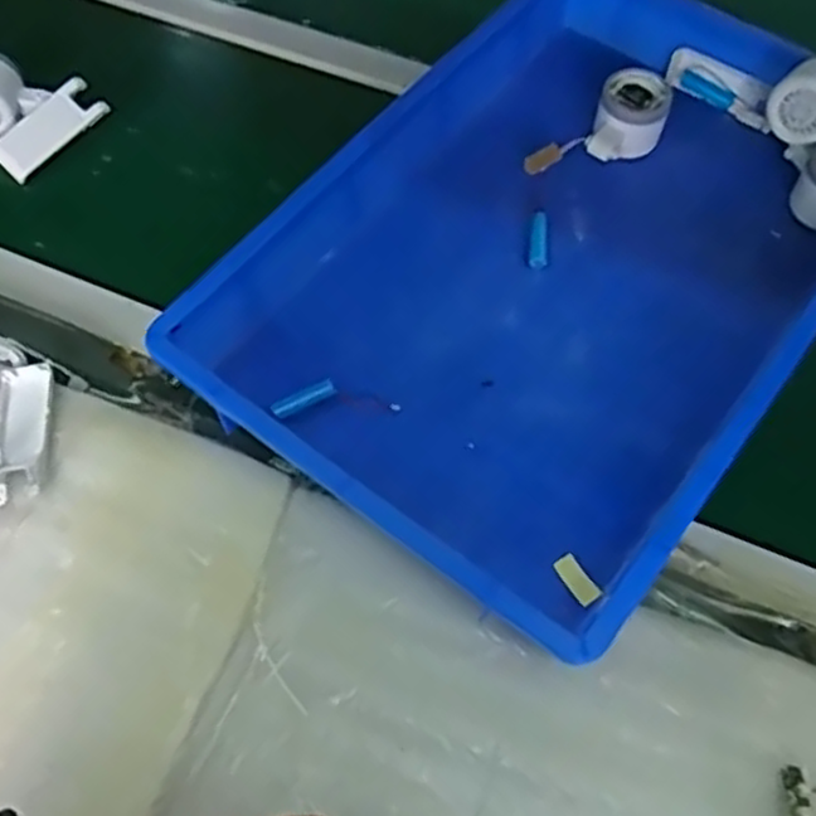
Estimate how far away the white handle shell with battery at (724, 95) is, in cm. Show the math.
Edge pixels: (665, 75), (769, 129)
Real size ≈ 10.6 cm
Size in pixels = √((769 - 665)² + (129 - 75)²) = 117 px
Focal length ≈ 850 px
Depth = focal length · real size / size in pixels = 850 · 10.6 / 117 = 77.0 cm
